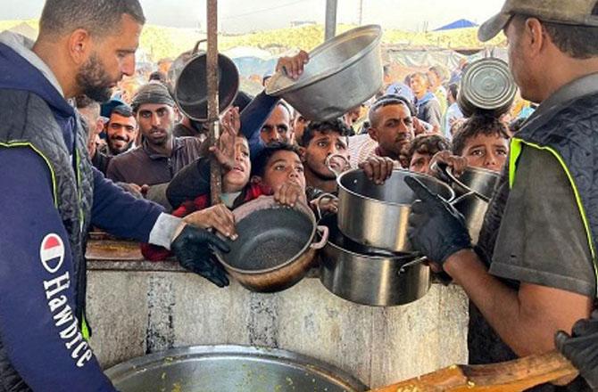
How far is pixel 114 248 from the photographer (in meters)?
2.65

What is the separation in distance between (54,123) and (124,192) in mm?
835

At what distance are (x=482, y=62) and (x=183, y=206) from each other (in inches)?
86.1

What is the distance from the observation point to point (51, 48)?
1.54 meters

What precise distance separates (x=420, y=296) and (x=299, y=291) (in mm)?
688

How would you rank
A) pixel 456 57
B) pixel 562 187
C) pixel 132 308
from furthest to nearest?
pixel 456 57 > pixel 132 308 > pixel 562 187

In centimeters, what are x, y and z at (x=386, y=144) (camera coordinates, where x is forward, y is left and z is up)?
(433, -69, 41)

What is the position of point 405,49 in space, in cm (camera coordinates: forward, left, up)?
(1341, -261, 360)

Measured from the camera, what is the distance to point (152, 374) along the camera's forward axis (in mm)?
2182

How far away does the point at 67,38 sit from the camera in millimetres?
1535

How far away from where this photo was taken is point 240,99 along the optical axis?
3.98m

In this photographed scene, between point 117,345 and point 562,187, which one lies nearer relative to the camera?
point 562,187

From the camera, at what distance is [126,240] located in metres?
2.75

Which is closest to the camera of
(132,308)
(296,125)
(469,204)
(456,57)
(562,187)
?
(562,187)

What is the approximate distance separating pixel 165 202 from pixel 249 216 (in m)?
0.96

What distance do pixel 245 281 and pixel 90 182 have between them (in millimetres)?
606

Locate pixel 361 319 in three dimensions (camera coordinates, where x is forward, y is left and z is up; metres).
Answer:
(2.58, -0.29, -0.58)

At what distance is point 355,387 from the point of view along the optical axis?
211 cm

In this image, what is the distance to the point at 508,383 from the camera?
109 cm

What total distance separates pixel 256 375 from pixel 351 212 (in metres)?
0.91

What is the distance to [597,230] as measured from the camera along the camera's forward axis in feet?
3.81

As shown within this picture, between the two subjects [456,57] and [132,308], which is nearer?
[132,308]
